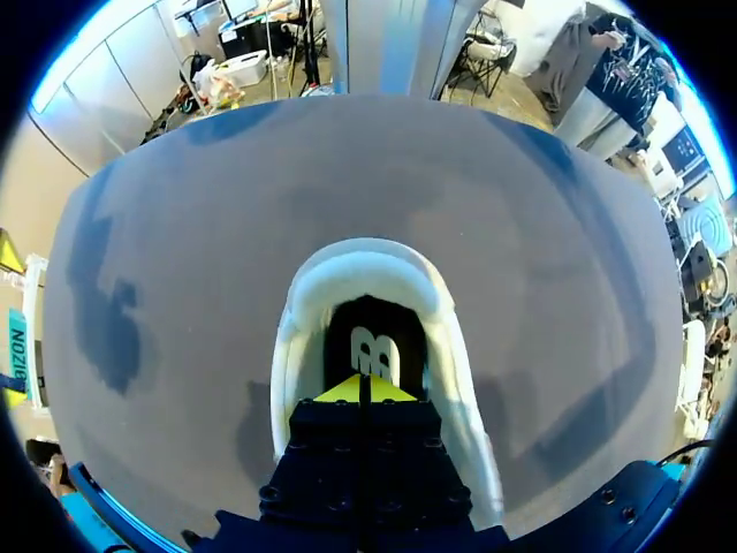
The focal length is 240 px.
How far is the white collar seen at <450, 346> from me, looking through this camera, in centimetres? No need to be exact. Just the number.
9
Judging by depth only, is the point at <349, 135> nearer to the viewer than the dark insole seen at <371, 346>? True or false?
False
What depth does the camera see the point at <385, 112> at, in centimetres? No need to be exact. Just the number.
23
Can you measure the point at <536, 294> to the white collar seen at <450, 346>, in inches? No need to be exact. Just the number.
6
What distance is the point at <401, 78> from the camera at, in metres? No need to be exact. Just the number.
0.43
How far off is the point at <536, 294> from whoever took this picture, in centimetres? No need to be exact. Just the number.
19
